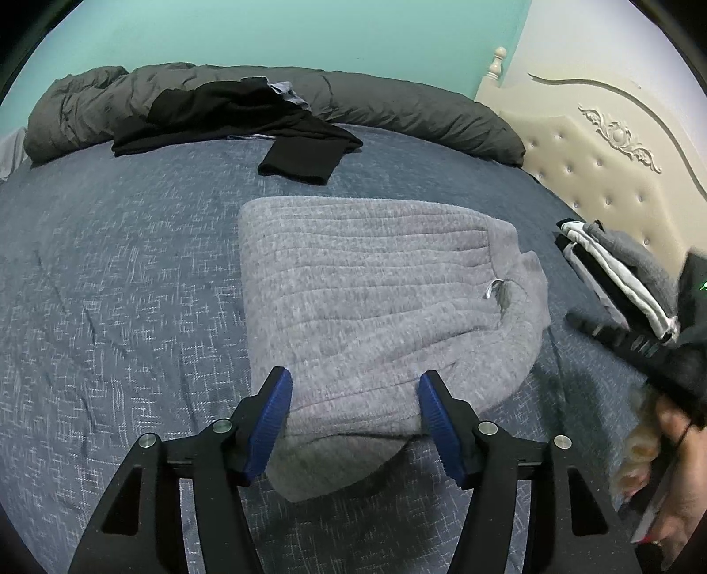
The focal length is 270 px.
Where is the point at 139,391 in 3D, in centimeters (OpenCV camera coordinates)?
(-15.1, 6.5, 13.6)

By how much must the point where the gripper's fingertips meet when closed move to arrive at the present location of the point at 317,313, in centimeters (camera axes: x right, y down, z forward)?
(-2.1, -2.7, 1.9)

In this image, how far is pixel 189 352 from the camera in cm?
16.8

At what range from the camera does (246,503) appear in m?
0.121

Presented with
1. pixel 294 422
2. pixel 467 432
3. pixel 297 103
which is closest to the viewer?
pixel 467 432

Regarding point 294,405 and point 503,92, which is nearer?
point 294,405

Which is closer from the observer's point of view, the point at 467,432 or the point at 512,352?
the point at 467,432

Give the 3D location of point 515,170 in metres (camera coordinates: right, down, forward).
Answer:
(0.612, -0.494, 0.821)

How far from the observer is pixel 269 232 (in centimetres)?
18.9

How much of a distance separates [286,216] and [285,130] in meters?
0.425

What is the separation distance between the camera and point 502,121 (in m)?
0.759

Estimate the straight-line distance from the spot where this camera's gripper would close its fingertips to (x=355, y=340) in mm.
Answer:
18

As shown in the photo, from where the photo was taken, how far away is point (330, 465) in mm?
110

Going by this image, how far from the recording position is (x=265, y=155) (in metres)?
0.421

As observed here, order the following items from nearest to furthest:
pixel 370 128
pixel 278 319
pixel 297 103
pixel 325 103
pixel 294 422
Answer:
1. pixel 294 422
2. pixel 278 319
3. pixel 297 103
4. pixel 325 103
5. pixel 370 128

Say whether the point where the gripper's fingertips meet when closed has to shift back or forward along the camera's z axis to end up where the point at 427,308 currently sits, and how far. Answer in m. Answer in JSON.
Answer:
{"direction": "forward", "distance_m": 0.039}

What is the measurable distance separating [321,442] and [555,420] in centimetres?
26.0

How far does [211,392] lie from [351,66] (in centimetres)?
113.8

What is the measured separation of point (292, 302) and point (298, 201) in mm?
106

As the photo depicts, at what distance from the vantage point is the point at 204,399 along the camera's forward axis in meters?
0.152

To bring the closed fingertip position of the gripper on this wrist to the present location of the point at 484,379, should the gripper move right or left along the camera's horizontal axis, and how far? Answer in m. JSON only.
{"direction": "right", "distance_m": 0.073}

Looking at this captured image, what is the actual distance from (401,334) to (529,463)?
97 millimetres

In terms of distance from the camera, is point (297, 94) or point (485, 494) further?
point (297, 94)

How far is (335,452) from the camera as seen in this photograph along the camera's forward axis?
4.37 inches

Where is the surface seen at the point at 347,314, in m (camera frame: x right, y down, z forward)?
(-0.005, 0.009, 0.155)

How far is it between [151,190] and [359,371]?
1.230 feet

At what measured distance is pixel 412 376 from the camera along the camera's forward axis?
0.131m
